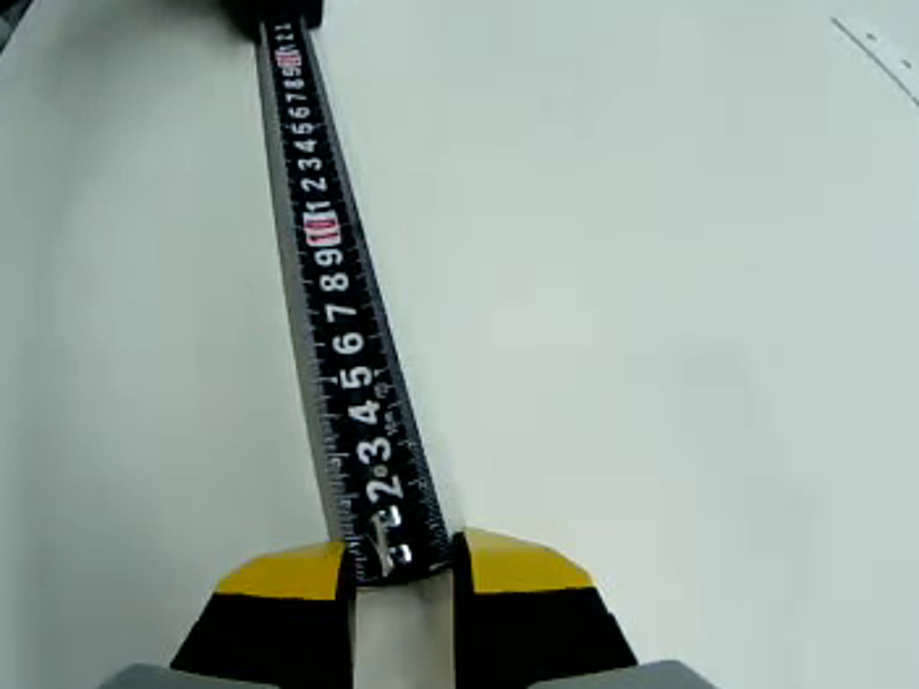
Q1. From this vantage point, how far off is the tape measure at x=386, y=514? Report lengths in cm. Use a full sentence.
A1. Measured from the camera, the tape measure at x=386, y=514 is 11.5 centimetres away.

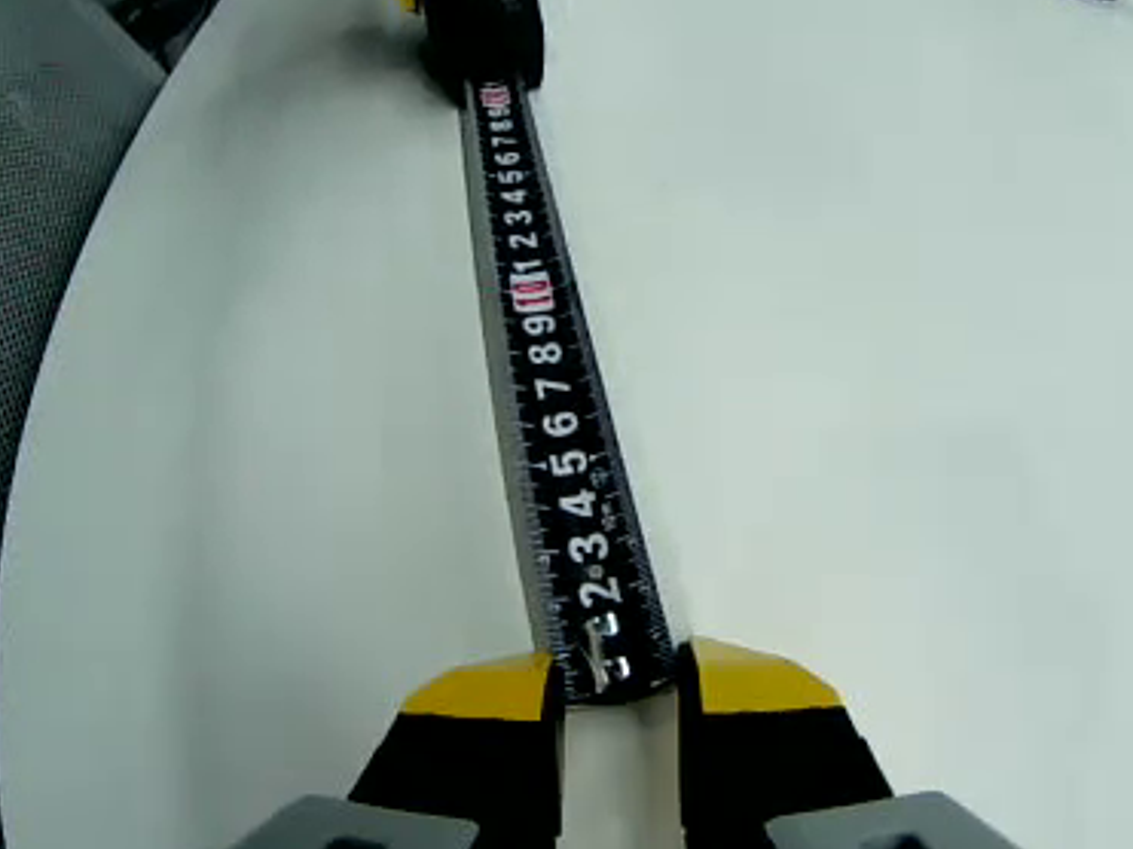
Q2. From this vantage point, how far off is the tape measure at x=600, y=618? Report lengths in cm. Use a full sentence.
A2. Measured from the camera, the tape measure at x=600, y=618 is 11.5 centimetres away.

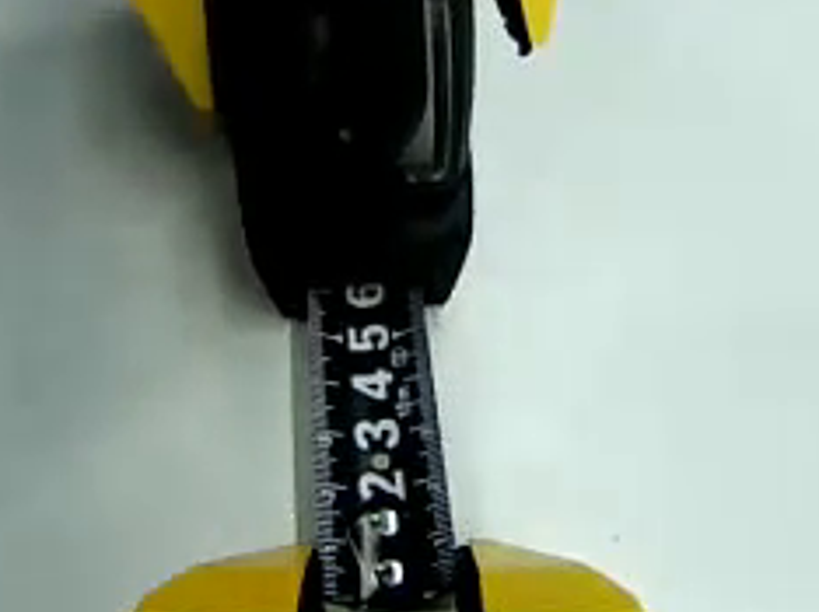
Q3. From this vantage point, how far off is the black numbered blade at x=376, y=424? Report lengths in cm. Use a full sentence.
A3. Measured from the camera, the black numbered blade at x=376, y=424 is 12.8 centimetres away.

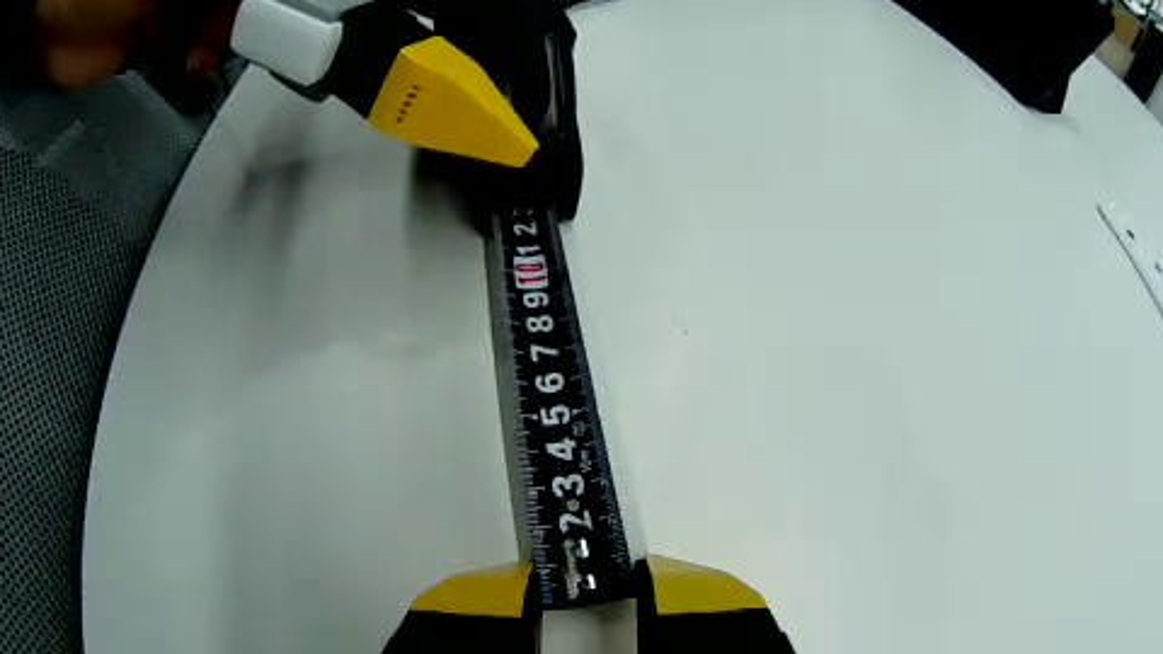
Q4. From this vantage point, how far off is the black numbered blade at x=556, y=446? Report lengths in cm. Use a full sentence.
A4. Measured from the camera, the black numbered blade at x=556, y=446 is 12.4 centimetres away.

